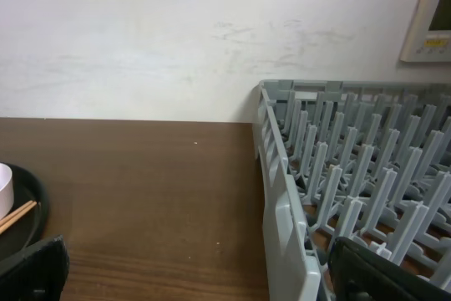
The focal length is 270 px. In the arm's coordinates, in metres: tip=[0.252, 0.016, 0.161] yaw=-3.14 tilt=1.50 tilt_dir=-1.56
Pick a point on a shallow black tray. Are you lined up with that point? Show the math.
Shallow black tray: at (23, 233)
Where the gripper would land if it went straight down: below the image
Gap right in the image ≈ -0.217 m
Gap up in the image ≈ 0.173 m
Image right, in the arm's axes = (cos(yaw), sin(yaw)) = (cos(-3.14), sin(-3.14)) = (-1.000, -0.002)
Image up, in the arm's axes = (-sin(yaw), cos(yaw)) = (0.002, -1.000)
Move = gap right × image right + gap up × image up = -0.217 × (-1.000, -0.002) + 0.173 × (0.002, -1.000) = (0.217, -0.173) m
Goal = tip + move = (0.252, 0.016) + (0.217, -0.173) = (0.469, -0.157) m
Length of the move = √(0.217² + (-0.173)²) = 0.278 m
Lined up (within 0.02 m)? 0.278 ≥ 0.02, so no
